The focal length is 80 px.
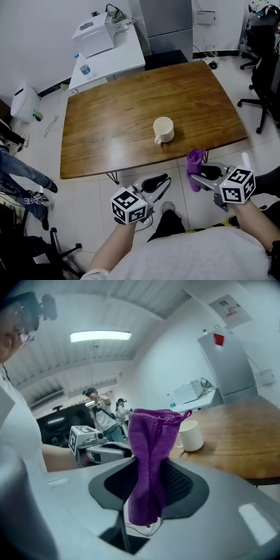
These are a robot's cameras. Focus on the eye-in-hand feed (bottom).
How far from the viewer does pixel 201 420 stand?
432 millimetres

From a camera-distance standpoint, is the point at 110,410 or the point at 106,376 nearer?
the point at 110,410

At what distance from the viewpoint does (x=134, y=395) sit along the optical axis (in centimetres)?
348.0

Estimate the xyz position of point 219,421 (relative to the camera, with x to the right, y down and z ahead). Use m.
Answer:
(0.405, 0.010, 0.311)

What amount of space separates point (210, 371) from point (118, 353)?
275.8cm

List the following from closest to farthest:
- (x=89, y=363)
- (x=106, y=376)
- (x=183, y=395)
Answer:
(x=183, y=395), (x=89, y=363), (x=106, y=376)

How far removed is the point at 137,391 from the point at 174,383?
5.438 ft

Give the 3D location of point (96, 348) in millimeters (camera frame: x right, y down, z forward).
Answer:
(-1021, -1541, 1386)

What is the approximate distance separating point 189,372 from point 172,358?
0.565 m

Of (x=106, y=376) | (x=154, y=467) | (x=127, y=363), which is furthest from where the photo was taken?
(x=106, y=376)

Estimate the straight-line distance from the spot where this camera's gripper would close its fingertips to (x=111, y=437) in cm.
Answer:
151.3

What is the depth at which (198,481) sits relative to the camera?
0.045 m

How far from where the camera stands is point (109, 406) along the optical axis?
1.510 m

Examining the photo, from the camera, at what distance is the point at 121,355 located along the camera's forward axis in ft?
8.099

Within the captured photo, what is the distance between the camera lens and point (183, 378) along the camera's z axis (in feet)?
5.443

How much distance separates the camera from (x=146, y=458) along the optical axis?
96 millimetres

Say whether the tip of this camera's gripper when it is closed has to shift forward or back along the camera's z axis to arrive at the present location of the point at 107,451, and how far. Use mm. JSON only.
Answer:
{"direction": "forward", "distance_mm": 75}

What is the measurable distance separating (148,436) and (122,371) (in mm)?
4130

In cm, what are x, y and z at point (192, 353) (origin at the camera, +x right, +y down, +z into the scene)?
(106.8, -144.1, 123.9)

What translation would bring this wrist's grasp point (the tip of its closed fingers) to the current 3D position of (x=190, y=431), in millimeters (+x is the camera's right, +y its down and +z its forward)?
(159, -9, 134)

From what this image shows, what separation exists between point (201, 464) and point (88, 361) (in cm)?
308.7

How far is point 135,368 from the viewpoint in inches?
110.27

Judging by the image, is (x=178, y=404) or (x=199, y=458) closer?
(x=199, y=458)

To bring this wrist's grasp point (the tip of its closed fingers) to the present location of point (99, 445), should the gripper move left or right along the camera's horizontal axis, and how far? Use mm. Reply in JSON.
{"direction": "left", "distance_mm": 129}

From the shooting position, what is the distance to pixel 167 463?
8.0cm

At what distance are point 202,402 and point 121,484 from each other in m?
0.924

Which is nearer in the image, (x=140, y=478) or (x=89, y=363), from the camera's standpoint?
(x=140, y=478)
